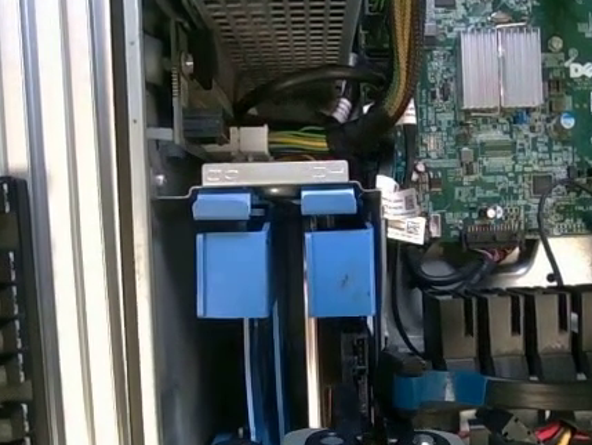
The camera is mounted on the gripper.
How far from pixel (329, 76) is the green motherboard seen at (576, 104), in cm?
16.5 centimetres
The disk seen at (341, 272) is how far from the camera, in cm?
16.6 centimetres
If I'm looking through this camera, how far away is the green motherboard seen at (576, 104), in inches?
11.8 inches
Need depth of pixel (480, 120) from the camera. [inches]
11.8 inches
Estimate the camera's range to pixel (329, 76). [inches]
8.7 inches
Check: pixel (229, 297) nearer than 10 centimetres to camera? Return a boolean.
False
